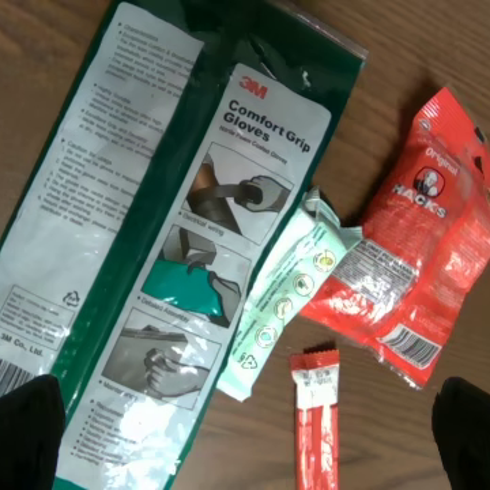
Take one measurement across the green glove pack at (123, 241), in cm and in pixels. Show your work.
Physical size ≈ 12.6 cm
Edges: (23, 195), (244, 298)
Size in pixels = √((244 − 23)² + (298 − 195)²) = 244 px
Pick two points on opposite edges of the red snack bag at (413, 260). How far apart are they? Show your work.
Physical size ≈ 15.3 cm
Edges: (363, 344), (485, 144)
Size in pixels = √((485 − 363)² + (344 − 144)²) = 234 px
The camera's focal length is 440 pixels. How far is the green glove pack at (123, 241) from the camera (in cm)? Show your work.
Depth = focal length × physical size ÷ size in pixels = 440 × 12.6 ÷ 244 = 22.7 cm
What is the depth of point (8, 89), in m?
0.228
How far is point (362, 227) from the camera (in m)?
0.272
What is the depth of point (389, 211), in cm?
26.6
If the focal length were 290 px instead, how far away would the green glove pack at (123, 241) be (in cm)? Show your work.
Depth = focal length × physical size ÷ size in pixels = 290 × 12.6 ÷ 244 = 15.0 cm
